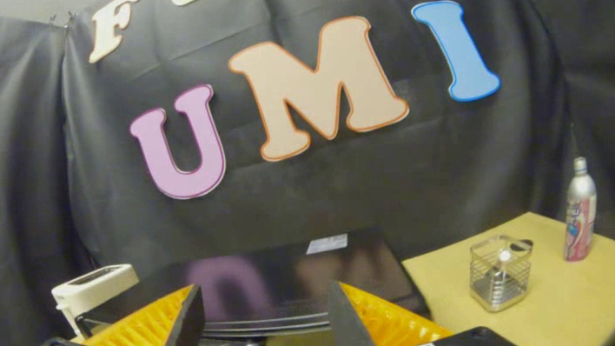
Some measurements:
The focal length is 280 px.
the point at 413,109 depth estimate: 60.3 cm.
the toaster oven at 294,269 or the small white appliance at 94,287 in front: The toaster oven.
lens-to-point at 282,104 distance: 63.9 cm.
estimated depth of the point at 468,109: 58.3 cm.
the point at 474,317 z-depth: 31.7 cm.
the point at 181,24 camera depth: 67.4 cm.
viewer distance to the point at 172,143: 71.2 cm.
